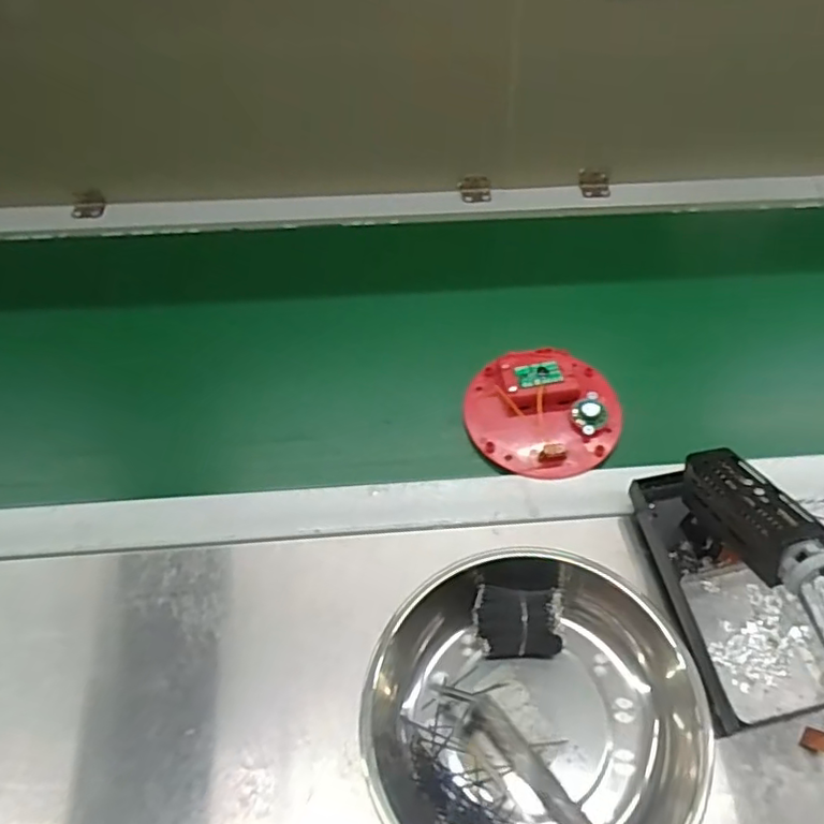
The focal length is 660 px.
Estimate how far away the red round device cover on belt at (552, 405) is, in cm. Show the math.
Endpoints: (462, 413), (623, 413)
Actual size ~ 12.8 cm
Size in pixels = 623 - 462 = 161 px
Depth = focal length * actual size / size in pixels = 660 * 12.8 / 161 = 52.5 cm
